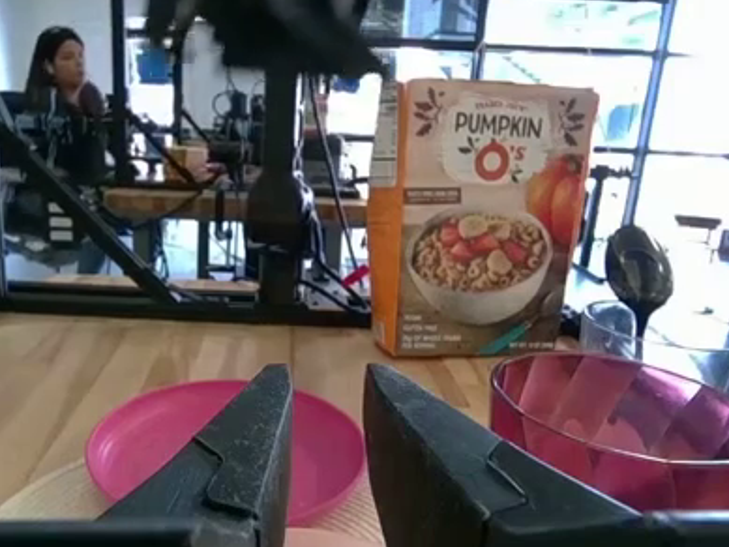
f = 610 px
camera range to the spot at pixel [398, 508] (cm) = 8.8
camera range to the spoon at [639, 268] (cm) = 41.4
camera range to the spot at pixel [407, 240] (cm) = 64.8
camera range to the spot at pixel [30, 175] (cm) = 67.4
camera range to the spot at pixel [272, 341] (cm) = 68.4
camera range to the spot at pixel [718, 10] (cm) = 456.3
